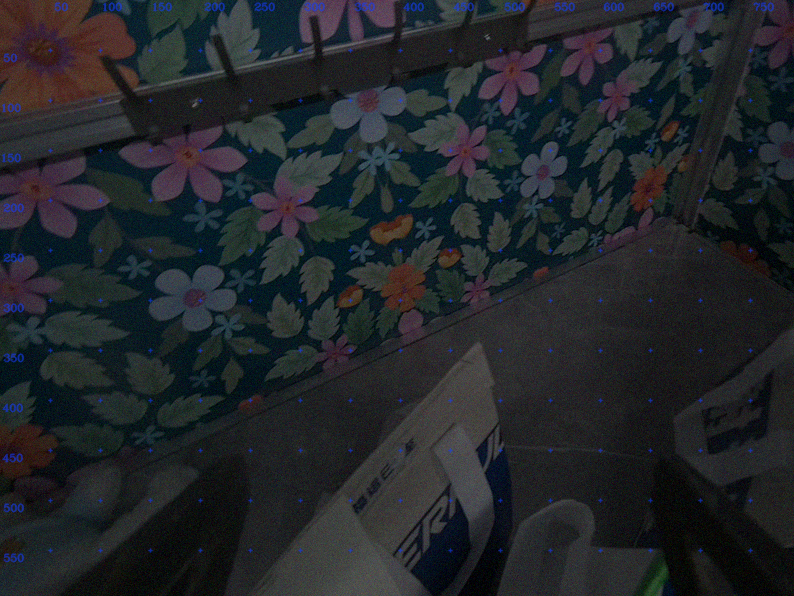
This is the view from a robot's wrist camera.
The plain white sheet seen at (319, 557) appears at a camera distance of 23.2 centimetres.
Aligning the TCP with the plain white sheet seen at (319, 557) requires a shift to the left.
